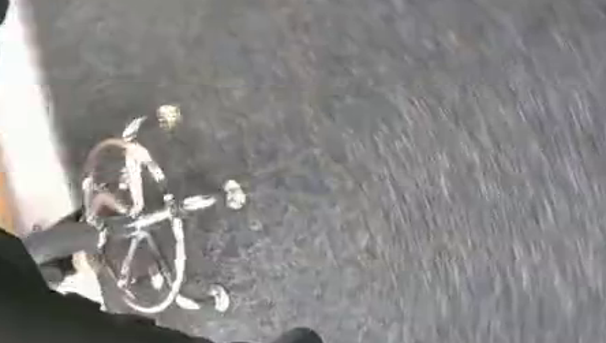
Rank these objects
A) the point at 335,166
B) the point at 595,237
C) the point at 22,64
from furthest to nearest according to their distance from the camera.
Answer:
the point at 22,64 > the point at 335,166 > the point at 595,237

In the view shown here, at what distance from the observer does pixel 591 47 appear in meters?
0.570

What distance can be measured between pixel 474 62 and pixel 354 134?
20.4 centimetres

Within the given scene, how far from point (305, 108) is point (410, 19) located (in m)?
0.216

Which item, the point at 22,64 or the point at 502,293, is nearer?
the point at 502,293

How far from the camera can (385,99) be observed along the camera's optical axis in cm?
76.3

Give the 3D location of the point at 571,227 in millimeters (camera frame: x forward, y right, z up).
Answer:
(606, 291, -60)

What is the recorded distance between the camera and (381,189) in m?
0.789

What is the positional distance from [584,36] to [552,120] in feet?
0.299

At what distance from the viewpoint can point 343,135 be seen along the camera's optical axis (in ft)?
2.706

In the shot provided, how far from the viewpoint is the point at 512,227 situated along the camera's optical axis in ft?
2.156

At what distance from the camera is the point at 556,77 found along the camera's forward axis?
601 millimetres

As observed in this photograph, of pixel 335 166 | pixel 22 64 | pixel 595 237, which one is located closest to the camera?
pixel 595 237

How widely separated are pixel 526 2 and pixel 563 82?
9.5cm

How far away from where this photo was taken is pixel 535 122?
621 millimetres

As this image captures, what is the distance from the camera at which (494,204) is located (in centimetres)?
66.9

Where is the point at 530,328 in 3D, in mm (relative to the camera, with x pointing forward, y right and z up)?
(655, 267, -184)

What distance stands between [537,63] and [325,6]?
0.312 m

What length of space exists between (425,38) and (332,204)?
27.5cm

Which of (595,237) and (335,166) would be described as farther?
(335,166)

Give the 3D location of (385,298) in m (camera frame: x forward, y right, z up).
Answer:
(0.812, 0.116, -0.178)

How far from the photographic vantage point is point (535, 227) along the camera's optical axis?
637 millimetres
